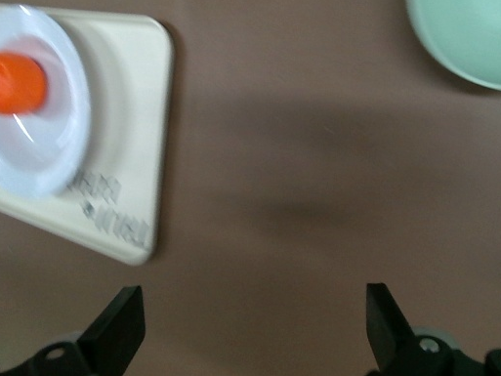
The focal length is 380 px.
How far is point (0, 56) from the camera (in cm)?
41.9
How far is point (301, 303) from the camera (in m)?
0.356
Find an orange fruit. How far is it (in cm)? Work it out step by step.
Pixel: (8, 81)
Opposite edges: (9, 52), (9, 113)
Apparent span = 113 - 52 = 61 px
True span ≈ 7.0 cm
Distance = focal length × true span / apparent span = 380 × 7.0 / 61 = 43.6 cm
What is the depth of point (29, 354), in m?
0.525
